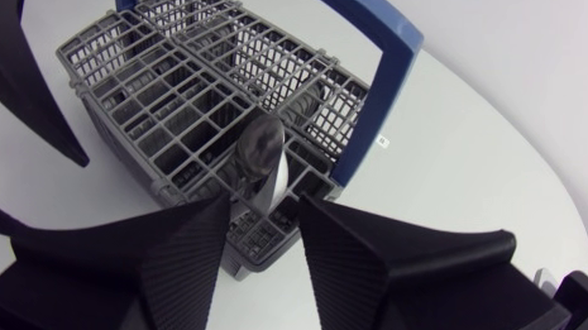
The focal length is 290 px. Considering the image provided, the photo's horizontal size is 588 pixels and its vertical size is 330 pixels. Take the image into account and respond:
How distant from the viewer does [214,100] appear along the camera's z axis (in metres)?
0.156

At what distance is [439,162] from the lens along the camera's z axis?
343 mm

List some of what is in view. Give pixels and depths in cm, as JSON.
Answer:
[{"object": "spoon", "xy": [263, 143], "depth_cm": 11.9}]

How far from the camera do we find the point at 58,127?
0.079m

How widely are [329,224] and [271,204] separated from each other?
48 mm

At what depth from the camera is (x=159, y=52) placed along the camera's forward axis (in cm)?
17.0

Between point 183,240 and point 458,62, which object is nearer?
point 183,240

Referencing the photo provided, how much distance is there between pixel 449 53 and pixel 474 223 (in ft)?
1.074

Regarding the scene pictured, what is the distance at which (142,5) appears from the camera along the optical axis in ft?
0.612

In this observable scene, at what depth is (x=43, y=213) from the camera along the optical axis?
0.198 m

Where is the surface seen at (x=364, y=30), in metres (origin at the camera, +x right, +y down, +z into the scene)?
(0.024, -0.043, 0.086)

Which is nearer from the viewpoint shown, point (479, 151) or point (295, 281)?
point (295, 281)

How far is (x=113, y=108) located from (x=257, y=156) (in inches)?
3.78

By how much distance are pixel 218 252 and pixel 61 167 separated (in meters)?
0.248

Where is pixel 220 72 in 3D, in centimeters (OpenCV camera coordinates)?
(-4.3, -5.4, 16.0)

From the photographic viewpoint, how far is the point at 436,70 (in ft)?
1.474

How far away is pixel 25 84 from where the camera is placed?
6.4cm

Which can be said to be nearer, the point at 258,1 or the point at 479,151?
the point at 479,151
